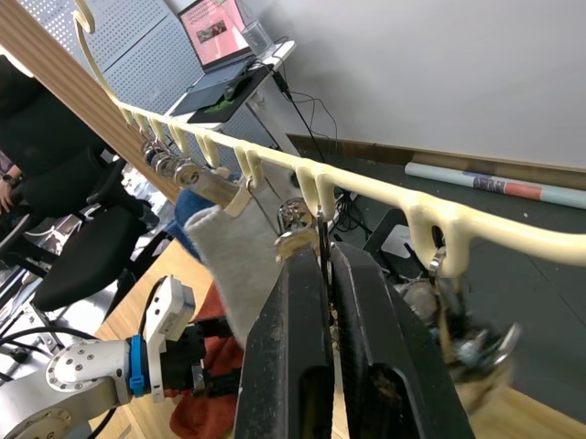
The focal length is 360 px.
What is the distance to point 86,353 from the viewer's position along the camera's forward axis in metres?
0.316

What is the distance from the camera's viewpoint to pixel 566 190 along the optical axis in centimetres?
98.7

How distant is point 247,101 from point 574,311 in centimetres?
104.7

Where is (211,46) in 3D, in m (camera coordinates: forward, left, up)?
(1.322, 0.304, 0.640)

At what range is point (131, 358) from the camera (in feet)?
1.038

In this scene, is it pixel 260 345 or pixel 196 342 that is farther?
pixel 196 342

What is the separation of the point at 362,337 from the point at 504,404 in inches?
10.56

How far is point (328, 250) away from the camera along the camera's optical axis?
0.095 meters

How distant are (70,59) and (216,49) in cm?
100.2

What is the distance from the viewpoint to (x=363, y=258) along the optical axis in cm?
8.5

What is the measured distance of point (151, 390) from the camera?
315 mm

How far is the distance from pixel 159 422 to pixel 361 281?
436 millimetres

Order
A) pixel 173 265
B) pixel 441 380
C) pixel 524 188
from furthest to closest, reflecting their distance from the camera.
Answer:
pixel 524 188 → pixel 173 265 → pixel 441 380

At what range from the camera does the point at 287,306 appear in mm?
70

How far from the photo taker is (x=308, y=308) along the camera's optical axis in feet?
0.226

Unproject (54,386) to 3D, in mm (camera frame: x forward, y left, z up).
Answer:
(296, 200, -142)

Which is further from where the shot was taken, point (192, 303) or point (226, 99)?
point (226, 99)
